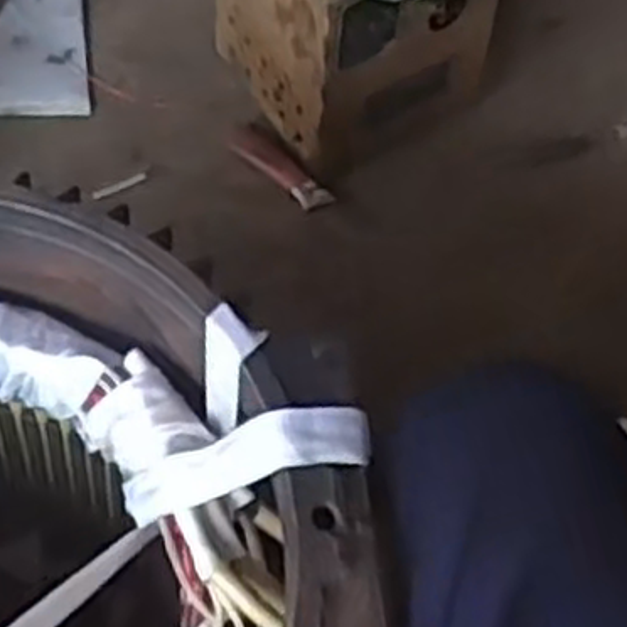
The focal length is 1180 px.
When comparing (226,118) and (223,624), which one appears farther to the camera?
(226,118)

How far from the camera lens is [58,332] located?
58.6cm

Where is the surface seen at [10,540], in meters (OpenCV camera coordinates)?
(-0.211, 0.157, 0.826)

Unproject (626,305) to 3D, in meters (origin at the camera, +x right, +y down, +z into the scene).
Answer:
(0.280, -0.008, 1.060)

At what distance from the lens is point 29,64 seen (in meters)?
1.13

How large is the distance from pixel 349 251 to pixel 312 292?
5.5 centimetres

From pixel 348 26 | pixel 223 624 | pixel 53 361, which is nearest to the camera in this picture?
pixel 223 624

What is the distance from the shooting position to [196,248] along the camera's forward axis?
1.08 metres

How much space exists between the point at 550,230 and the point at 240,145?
29.9cm

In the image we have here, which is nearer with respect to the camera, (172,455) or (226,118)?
(172,455)

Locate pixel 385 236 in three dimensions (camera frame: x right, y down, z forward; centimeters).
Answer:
(6.5, -7.0, 107.2)

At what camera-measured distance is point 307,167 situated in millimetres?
1067

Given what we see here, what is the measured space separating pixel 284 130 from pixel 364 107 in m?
0.08

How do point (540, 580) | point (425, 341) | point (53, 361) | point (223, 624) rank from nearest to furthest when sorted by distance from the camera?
point (540, 580)
point (223, 624)
point (53, 361)
point (425, 341)

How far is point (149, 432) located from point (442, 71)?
0.60 metres

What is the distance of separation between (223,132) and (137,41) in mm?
151

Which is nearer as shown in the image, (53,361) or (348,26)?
(53,361)

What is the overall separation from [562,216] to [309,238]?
0.23 m

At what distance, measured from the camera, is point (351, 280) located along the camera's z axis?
108.5 cm

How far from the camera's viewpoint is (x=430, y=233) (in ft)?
3.52

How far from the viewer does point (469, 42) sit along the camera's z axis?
3.397 ft

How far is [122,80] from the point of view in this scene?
3.751ft

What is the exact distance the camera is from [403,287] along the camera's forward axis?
107.6 centimetres
